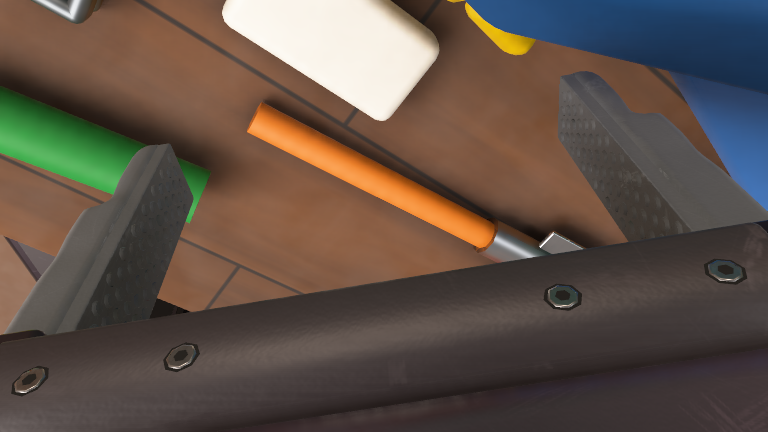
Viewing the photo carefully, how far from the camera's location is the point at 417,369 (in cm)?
6.6

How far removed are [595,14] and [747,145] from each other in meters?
0.073

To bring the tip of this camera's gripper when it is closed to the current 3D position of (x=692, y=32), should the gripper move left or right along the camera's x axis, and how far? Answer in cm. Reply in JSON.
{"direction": "right", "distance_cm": 6.8}

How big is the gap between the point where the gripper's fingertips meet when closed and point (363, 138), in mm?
121

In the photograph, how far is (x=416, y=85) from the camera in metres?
0.267

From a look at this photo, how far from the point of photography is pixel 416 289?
0.077m

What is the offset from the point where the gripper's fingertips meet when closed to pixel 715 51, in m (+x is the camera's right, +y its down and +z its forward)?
(0.074, -0.012, -0.046)

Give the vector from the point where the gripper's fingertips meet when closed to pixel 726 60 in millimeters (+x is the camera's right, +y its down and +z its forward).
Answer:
(77, -11, -45)

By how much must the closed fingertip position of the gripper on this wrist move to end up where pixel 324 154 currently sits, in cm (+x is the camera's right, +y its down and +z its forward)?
(-2.4, -0.7, 10.6)

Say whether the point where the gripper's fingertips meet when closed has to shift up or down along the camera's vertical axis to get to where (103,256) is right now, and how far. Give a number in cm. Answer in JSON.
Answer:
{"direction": "down", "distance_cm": 3.1}

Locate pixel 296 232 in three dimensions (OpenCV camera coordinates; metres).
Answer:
(-0.050, 0.009, 0.314)

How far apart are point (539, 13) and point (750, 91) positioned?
5.4 centimetres

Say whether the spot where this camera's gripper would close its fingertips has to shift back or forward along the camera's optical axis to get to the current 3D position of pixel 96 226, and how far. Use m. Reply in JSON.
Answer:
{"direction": "back", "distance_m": 0.036}

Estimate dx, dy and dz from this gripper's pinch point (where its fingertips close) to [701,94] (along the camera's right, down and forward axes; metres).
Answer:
(0.089, -0.010, -0.014)

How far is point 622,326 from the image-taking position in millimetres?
66

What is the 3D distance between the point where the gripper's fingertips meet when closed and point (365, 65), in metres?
0.085

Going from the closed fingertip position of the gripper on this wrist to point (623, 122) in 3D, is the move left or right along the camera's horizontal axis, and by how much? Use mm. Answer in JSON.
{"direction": "right", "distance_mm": 59}

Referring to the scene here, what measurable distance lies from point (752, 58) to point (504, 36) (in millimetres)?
102

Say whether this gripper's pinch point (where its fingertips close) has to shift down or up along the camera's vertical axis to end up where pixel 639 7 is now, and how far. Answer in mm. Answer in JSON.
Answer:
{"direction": "up", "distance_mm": 21}

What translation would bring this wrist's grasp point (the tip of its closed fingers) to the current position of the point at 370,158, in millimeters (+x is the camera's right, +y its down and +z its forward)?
(-2, -8, 127)
